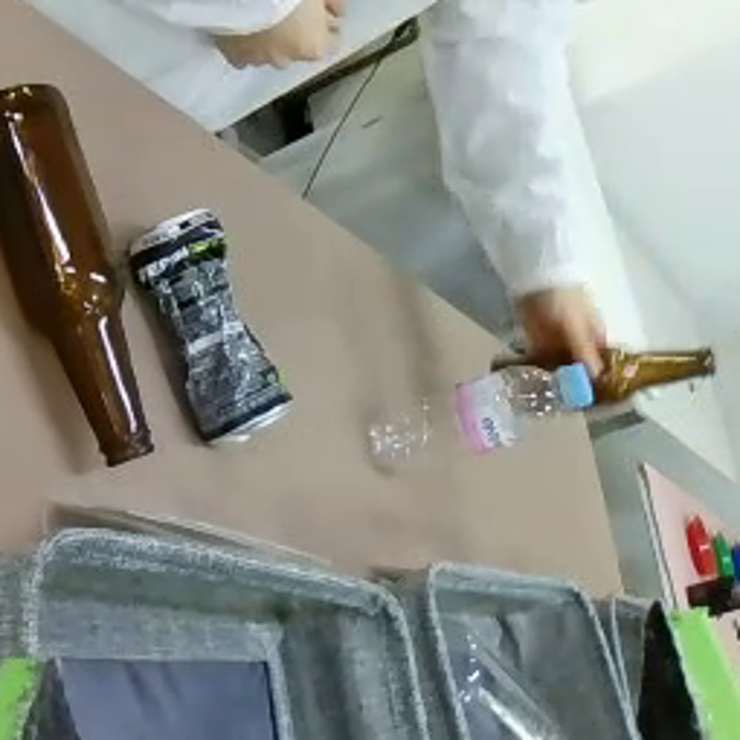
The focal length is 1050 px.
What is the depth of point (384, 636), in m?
0.583
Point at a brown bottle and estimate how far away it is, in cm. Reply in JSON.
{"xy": [21, 140], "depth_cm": 49.3}
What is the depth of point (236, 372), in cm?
58.7
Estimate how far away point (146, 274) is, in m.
0.585
